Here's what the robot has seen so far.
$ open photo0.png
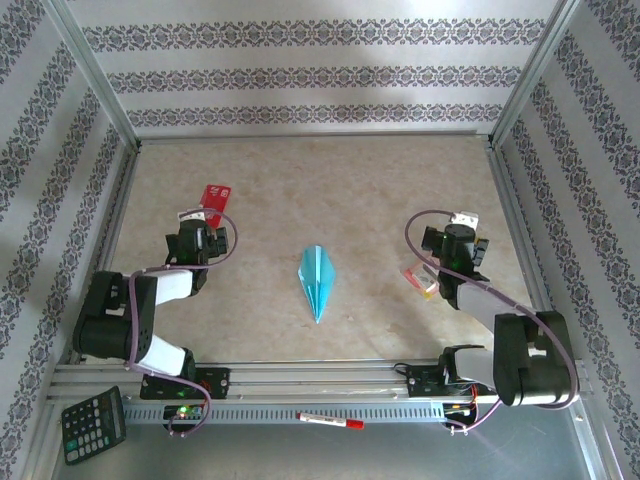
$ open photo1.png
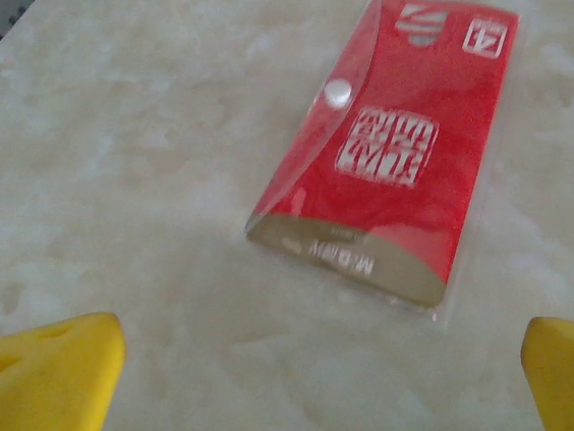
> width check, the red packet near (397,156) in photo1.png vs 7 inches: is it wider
no
